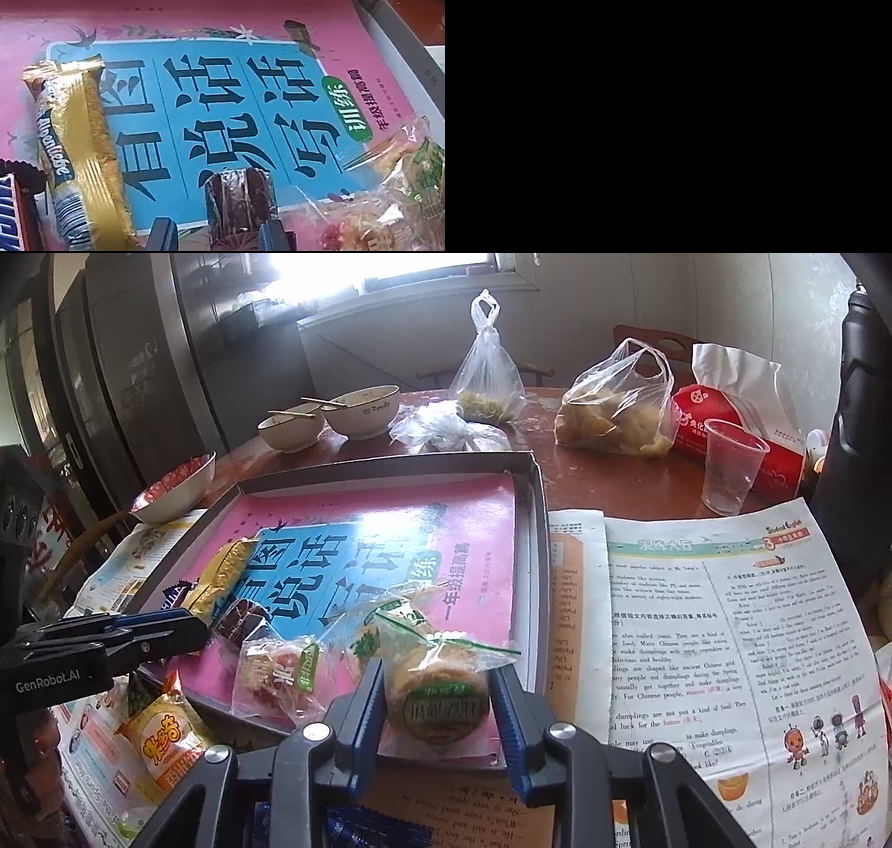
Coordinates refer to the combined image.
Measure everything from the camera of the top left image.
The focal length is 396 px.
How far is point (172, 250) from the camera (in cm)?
10.9
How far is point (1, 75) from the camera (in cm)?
17.8
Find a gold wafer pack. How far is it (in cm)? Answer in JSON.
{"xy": [80, 158], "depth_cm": 14.0}
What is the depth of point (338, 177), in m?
0.197
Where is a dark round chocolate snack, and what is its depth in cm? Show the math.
Pixel: (240, 210)
Edge pixels: (236, 169), (245, 248)
Size in the image = √((245 − 236)² + (248 − 169)²) = 80 px
Physical size ≈ 3.0 cm
Distance = focal length × physical size ÷ size in the image = 396 × 3.0 ÷ 80 = 14.8 cm
